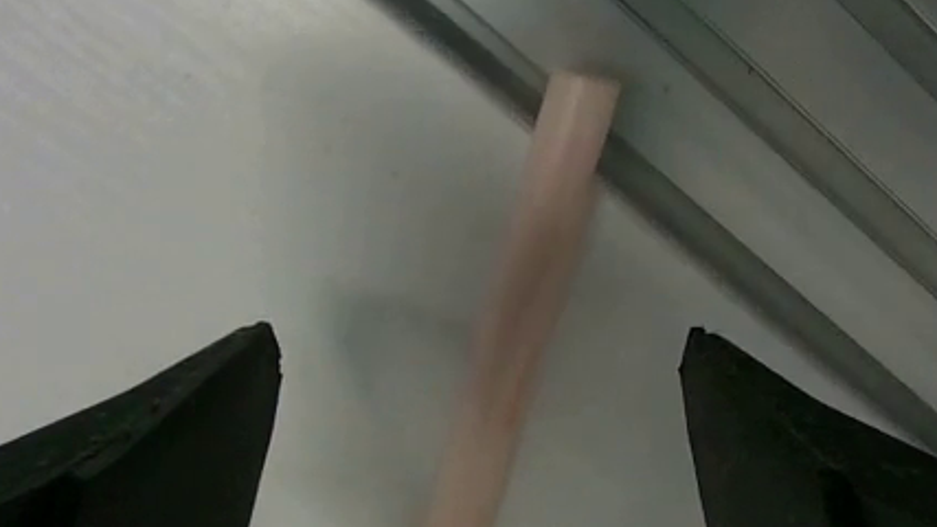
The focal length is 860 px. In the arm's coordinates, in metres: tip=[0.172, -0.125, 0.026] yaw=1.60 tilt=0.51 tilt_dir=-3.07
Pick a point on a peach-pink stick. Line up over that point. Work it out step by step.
Peach-pink stick: at (507, 451)
Going straight down, the gripper lands at: (488, 290)
Offset right in the picture: about 0.004 m
Offset up in the picture: about -0.038 m
Picture right, in the arm's axes = (cos(yaw), sin(yaw)) = (cos(1.60), sin(1.60)) = (-0.029, 1.000)
Picture up, in the arm's axes = (-sin(yaw), cos(yaw)) = (-1.000, -0.029)
Move = offset right * picture right + offset up * picture up = 0.004 * (-0.029, 1.000) + (-0.038) * (-1.000, -0.029) = (0.038, 0.005) m
Goal = tip + move = (0.172, -0.125) + (0.038, 0.005) = (0.210, -0.120) m
Length of the move = sqrt(0.038^2 + 0.005^2) = 0.038 m
Lined up already (within 0.02 m)? 0.038 >= 0.02, so no
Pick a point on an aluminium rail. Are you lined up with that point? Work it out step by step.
Aluminium rail: at (797, 1)
Going straight down, the gripper lands at: (488, 290)
Offset right in the picture: about 0.057 m
Offset up in the picture: about 0.055 m
Picture right, in the arm's axes = (cos(yaw), sin(yaw)) = (cos(1.60), sin(1.60)) = (-0.029, 1.000)
Picture up, in the arm's axes = (-sin(yaw), cos(yaw)) = (-1.000, -0.029)
Move = offset right * picture right + offset up * picture up = 0.057 * (-0.029, 1.000) + 0.055 * (-1.000, -0.029) = (-0.057, 0.055) m
Goal = tip + move = (0.172, -0.125) + (-0.057, 0.055) = (0.115, -0.070) m
Length of the move = sqrt((-0.057)^2 + 0.055^2) = 0.079 m
Lined up (within 0.02 m)? 0.079 >= 0.02, so no
